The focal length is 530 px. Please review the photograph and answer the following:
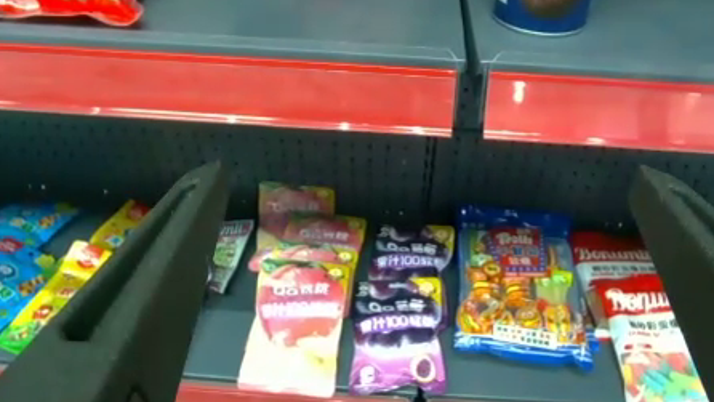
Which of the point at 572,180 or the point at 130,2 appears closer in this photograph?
the point at 130,2

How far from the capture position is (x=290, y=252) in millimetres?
706

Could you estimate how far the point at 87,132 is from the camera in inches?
29.43

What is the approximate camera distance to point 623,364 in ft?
1.947

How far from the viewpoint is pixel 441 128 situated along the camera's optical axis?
30.9 centimetres

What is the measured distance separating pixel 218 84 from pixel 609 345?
21.75 inches

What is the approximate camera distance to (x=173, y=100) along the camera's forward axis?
0.326 meters

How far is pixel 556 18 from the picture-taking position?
0.326 metres

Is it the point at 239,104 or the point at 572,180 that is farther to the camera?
the point at 572,180

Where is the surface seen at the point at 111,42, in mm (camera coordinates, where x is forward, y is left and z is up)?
(324, 147, 95)

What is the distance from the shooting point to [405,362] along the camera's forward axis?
1.961ft

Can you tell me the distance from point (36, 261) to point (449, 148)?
0.600 meters

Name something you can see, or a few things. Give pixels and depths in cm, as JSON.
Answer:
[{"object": "sweets", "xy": [308, 333], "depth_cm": 62.2}]

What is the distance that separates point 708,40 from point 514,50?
0.132m

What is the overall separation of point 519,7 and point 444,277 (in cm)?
43.0

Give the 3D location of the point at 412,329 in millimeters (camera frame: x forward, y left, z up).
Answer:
(629, -69, -157)

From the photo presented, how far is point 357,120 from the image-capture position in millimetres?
313

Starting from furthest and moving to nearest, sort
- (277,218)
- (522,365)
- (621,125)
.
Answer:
(277,218), (522,365), (621,125)
